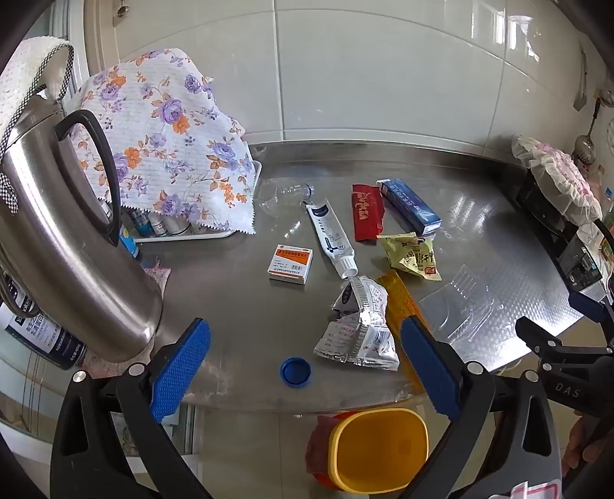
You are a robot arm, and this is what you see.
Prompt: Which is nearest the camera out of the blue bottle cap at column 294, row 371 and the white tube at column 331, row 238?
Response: That would be the blue bottle cap.

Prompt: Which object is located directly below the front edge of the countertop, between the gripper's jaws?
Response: A yellow bin

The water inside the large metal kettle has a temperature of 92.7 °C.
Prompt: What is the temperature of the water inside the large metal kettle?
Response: 92.7 °C

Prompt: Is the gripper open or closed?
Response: The gripper is open.

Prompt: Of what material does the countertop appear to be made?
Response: The countertop appears to be made of stainless steel.

